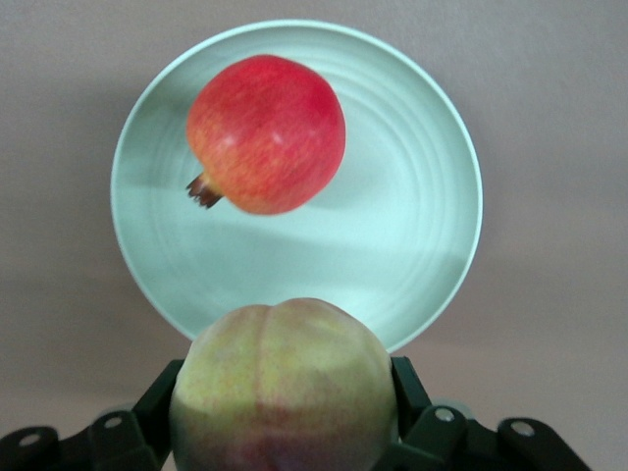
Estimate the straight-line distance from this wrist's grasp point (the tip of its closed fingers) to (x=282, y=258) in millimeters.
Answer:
107

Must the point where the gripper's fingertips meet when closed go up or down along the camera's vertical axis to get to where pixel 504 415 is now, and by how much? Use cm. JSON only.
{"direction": "down", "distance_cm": 9.0}

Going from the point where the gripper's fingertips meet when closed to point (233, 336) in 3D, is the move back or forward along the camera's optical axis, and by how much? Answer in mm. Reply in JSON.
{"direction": "back", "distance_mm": 30}

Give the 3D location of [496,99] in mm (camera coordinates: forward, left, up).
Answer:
(222, -106, 81)

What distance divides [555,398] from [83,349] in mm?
388

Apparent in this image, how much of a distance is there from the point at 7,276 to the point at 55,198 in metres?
0.082

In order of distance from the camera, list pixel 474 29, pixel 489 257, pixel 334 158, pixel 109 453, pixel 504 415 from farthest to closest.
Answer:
pixel 504 415
pixel 489 257
pixel 474 29
pixel 334 158
pixel 109 453

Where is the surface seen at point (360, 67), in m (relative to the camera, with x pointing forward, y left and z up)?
(0.208, -0.024, 0.093)

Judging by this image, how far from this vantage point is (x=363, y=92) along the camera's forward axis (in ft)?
0.706

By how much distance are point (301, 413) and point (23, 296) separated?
0.935 ft

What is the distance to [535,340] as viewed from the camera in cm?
28.6

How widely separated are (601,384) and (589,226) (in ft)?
0.462

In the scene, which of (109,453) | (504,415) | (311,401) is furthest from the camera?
(504,415)

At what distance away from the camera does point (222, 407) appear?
11.5 centimetres

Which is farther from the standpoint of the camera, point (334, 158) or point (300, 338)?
point (334, 158)

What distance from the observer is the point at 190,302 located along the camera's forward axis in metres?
0.271

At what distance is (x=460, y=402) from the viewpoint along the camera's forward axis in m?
0.312

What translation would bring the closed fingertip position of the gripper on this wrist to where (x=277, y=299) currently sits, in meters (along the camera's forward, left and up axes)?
(0.108, 0.017, 0.015)

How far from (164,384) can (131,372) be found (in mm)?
214

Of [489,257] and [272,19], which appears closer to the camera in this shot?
[272,19]

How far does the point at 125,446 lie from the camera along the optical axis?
0.319 feet

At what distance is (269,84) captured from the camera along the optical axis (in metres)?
0.168

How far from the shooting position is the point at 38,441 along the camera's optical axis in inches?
4.02

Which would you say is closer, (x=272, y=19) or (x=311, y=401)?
(x=311, y=401)

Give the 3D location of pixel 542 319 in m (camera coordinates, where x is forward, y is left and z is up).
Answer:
(0.278, -0.167, -0.061)

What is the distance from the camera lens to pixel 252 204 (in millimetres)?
186

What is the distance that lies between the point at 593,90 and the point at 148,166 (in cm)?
26.8
